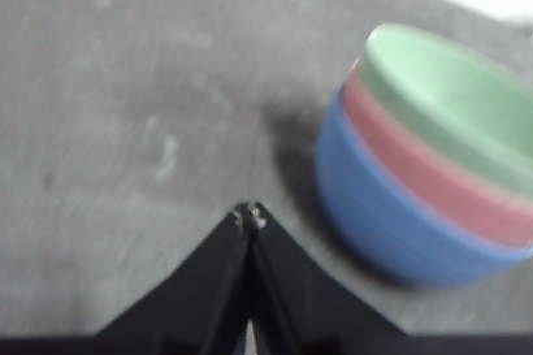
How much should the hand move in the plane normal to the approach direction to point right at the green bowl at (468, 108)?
Move the gripper 0.157 metres right and 0.079 metres down.
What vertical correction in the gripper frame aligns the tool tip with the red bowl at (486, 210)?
The TCP, moving up or down in the gripper's frame to center on the red bowl at (486, 210), needs to go 0.079 metres down.
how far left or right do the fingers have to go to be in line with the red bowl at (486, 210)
Estimate: 0.117 metres right.
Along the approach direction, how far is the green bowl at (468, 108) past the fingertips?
0.280 metres or so.
